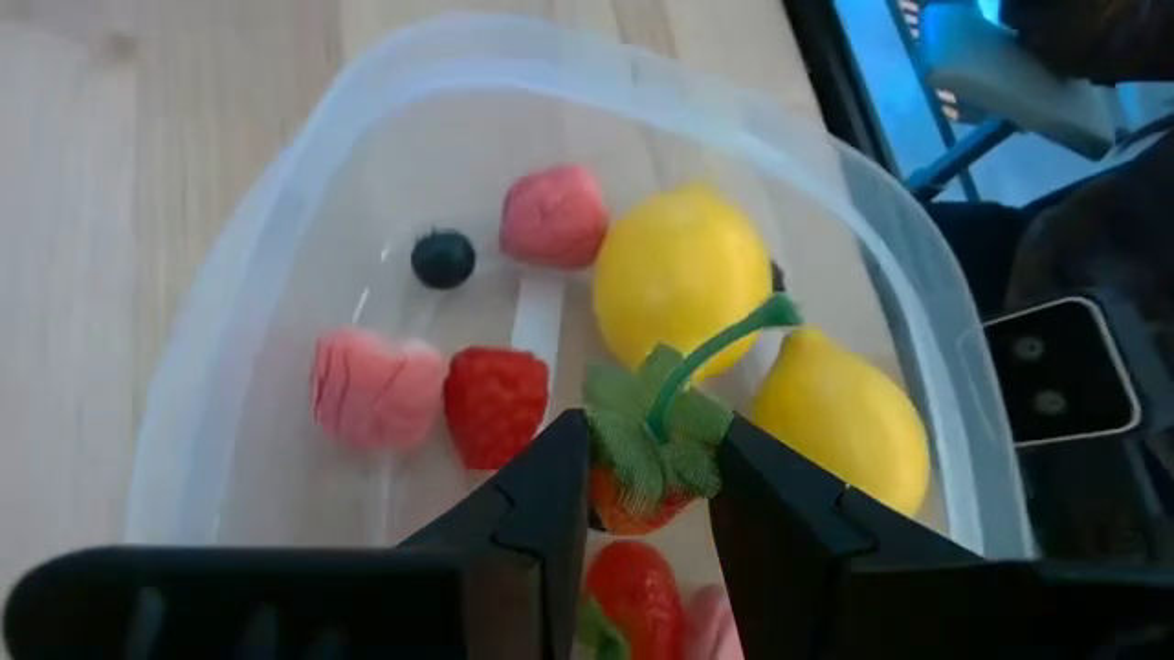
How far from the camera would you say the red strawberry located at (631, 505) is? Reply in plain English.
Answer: 9.2 cm or so.
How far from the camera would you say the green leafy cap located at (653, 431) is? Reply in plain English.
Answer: 9.6 cm or so.
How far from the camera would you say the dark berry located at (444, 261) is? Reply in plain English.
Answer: 14.6 cm or so.
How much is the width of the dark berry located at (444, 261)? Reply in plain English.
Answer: Close to 1.5 cm.
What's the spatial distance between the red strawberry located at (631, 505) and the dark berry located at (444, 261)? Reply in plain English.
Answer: About 8.1 cm.
